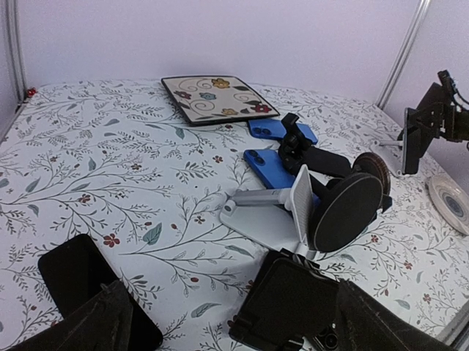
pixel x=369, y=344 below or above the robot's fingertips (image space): below
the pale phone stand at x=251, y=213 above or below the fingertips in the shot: above
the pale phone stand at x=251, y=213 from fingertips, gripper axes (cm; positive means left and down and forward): [-2.4, 9.8, 20.1]
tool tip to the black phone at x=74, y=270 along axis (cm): 8.0
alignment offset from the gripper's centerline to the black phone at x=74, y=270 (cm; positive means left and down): [16.1, 9.2]
